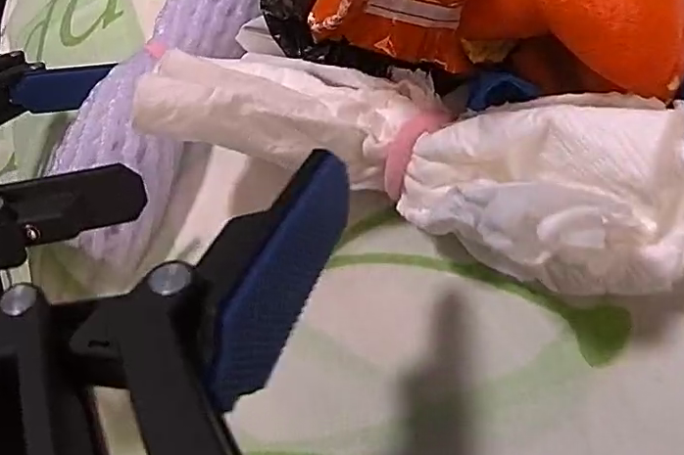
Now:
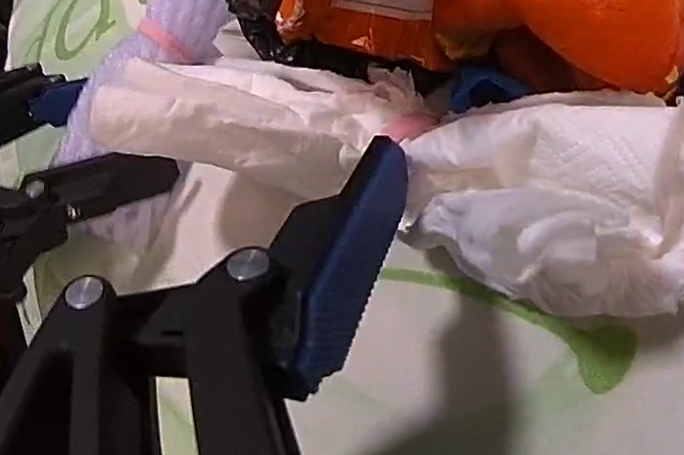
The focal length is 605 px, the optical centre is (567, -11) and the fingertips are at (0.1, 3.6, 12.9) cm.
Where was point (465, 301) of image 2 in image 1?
[470, 284]
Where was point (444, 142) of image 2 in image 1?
[463, 135]
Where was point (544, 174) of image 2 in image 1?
[553, 166]
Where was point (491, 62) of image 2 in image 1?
[507, 66]
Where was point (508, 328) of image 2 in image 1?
[510, 307]
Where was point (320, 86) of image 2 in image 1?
[347, 83]
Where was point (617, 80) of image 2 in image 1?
[627, 85]
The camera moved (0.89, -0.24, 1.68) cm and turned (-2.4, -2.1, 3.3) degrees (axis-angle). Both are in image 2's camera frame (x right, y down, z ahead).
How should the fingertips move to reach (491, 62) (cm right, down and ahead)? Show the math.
In image 1: (507, 66)
Lens distortion: small
Without the rotation = (507, 66) rotated by (2.4, 2.1, -3.3) degrees = (533, 43)
Disparity in x = 533 - 491 = 42 px
Pixels from centre = 533 - 567 = -34 px
Depth = (focal length * move right - pixels from centre * move ahead) / disparity = (605 * 0.89 - (-34) * 1.68) / 42 = (538.45 - (-57.12)) / 42 = 595.57 / 42 = 14.2 cm
Right of the camera = (x - centre x) * depth / focal length = (491 - 567) * 14.2 / 605 = -1.8 cm
Down from the camera = (y - centre y) * depth / focal length = (62 - (-11)) * 14.2 / 605 = 1.7 cm
From the fingertips = (right, down, depth) - fingertips = (-1.8, 1.7, 14.2) - (0.1, 3.6, 12.9) = (-1.9, -1.9, 1.3) cm
Is that point where the fingertips would close? no
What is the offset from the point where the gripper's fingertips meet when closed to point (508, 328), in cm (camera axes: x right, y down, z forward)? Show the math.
In image 1: (510, 307)
Lens distortion: too large to triangulate
Depth by eye ≈ 11.2 cm
Right of the camera ≈ -1.2 cm
Down from the camera ≈ 7.1 cm
From the fingertips = (right, down, depth) - fingertips = (-1.2, 7.1, 11.2) - (0.1, 3.6, 12.9) = (-1.3, 3.5, -1.7) cm
Is that point where the fingertips would close? no
